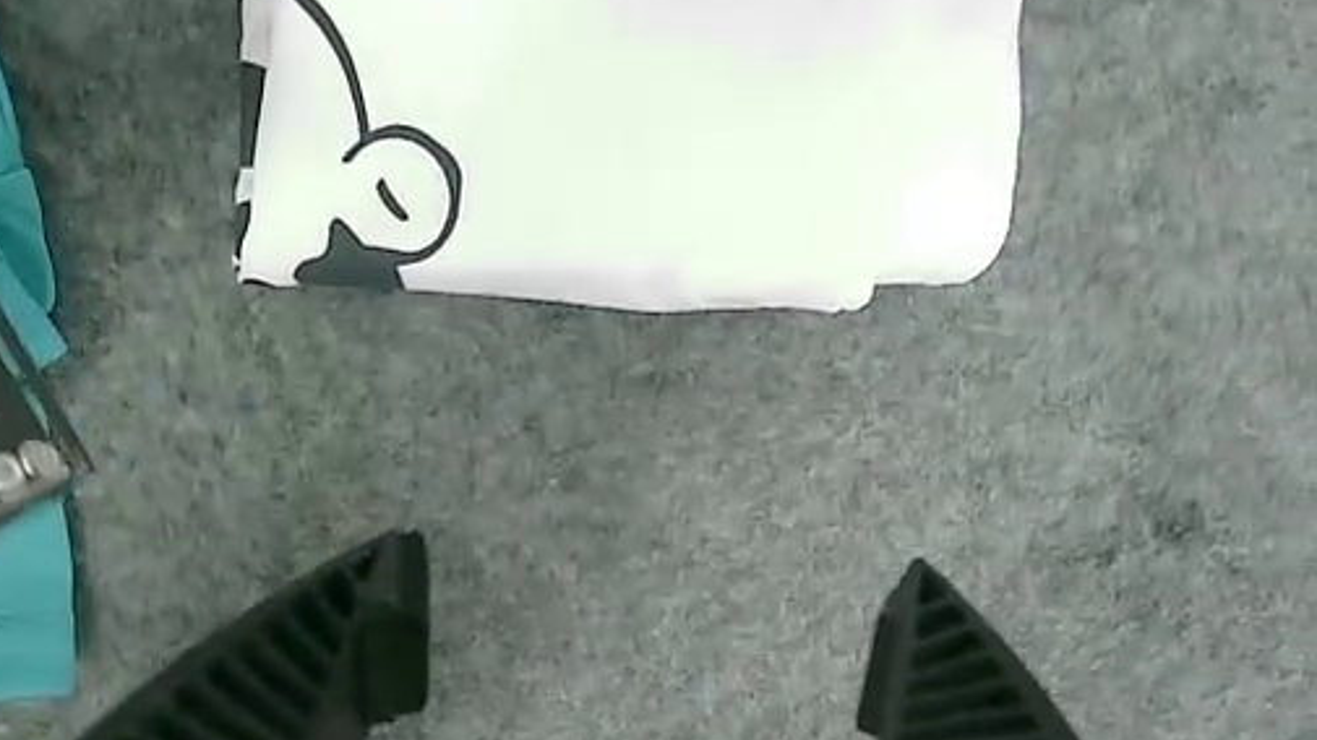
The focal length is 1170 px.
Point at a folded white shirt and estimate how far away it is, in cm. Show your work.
Pixel: (692, 16)
Opposite edges: (238, 32), (1018, 32)
Size in the image = 1018 - 238 = 780 px
Physical size ≈ 15.8 cm
Depth = focal length · physical size / size in the image = 1170 · 15.8 / 780 = 23.7 cm
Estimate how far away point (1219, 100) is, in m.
0.272
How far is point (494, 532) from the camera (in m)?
0.271
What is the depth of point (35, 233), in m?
0.241
